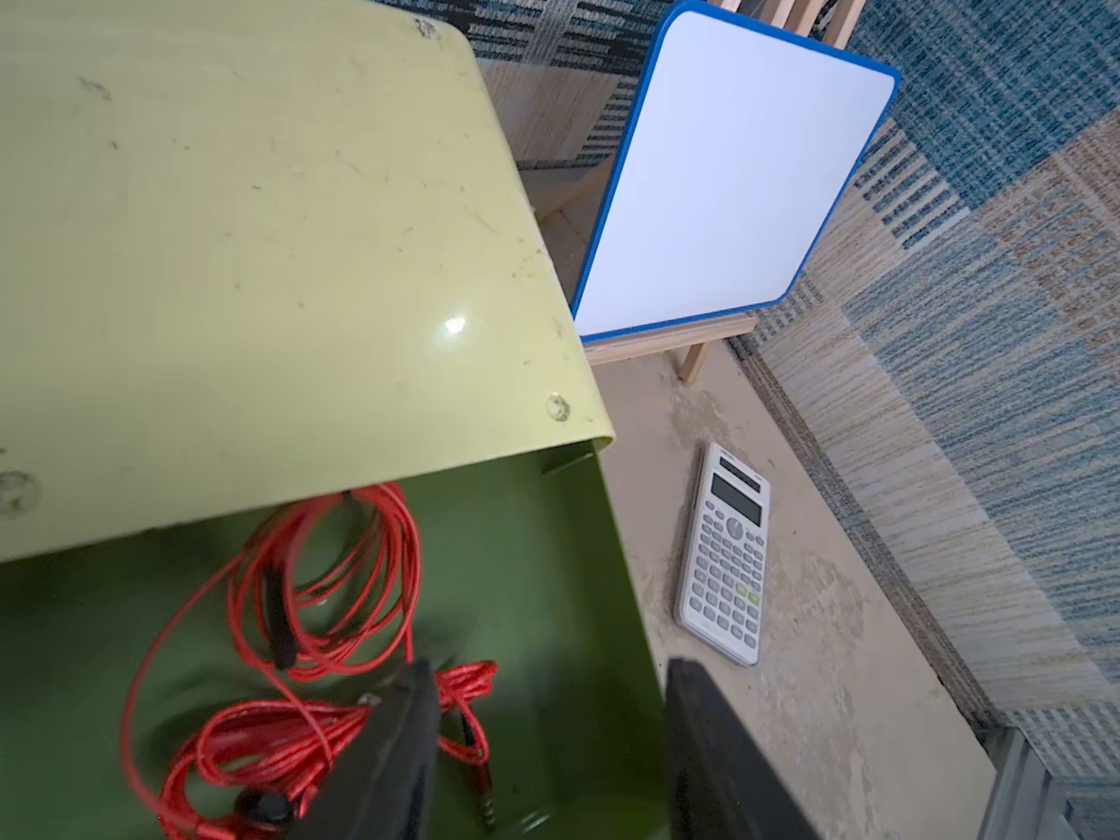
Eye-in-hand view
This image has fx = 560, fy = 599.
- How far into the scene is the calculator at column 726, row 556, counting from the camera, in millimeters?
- 475mm
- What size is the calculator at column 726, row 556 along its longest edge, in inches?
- 7in
